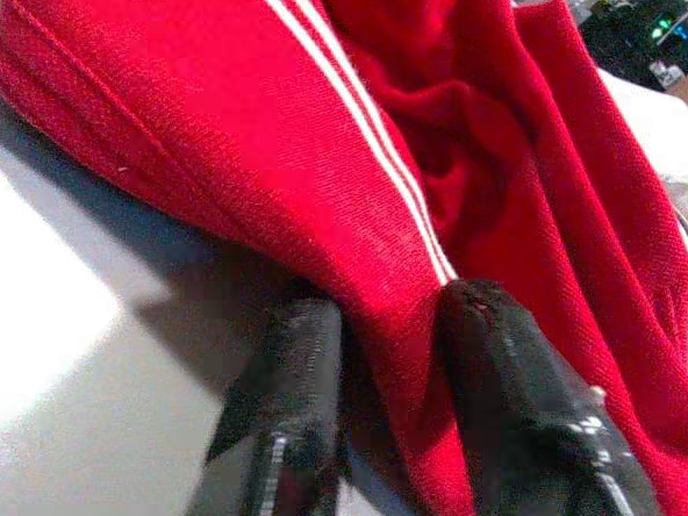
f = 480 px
Q: Tell me the distance from the camera to the spot at [42, 243]. Report lengths in centimetres. A rough figure will do. Leave out the unit.
A: 9
Q: Tell me the distance from the camera to the spot at [19, 378]. Report lengths in centimetres. A rough figure will do. Leave out the unit.
A: 7
Q: Tell me the distance from the camera to the spot at [524, 120]. Report lengths in centimetres. A rough figure will do. Leave out the unit.
A: 13
